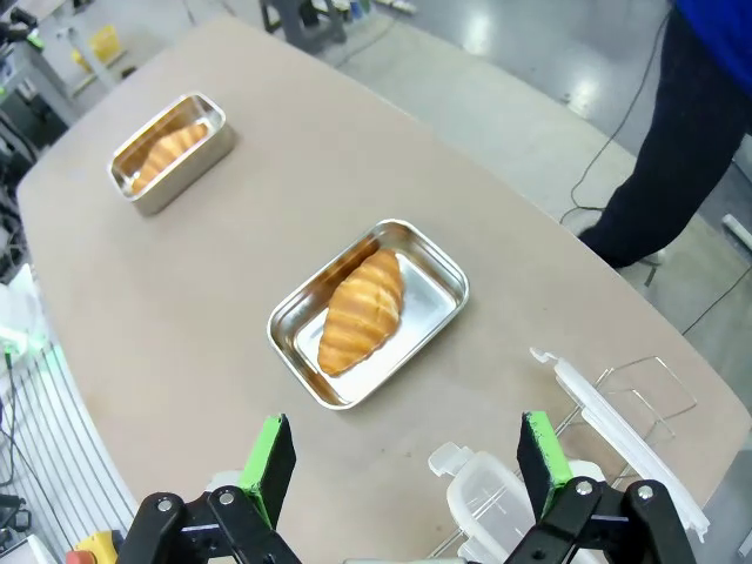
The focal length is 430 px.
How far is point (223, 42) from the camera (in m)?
0.692
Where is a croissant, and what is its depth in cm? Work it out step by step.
Pixel: (367, 302)
Edges: (318, 357), (400, 276)
Size in pixels = √((400 − 318)² + (357 − 276)²) = 115 px
Physical size ≈ 11.8 cm
Depth = focal length × physical size / size in pixels = 430 × 11.8 / 115 = 44.1 cm
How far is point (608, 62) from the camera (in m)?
1.718
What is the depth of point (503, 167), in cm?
156.3
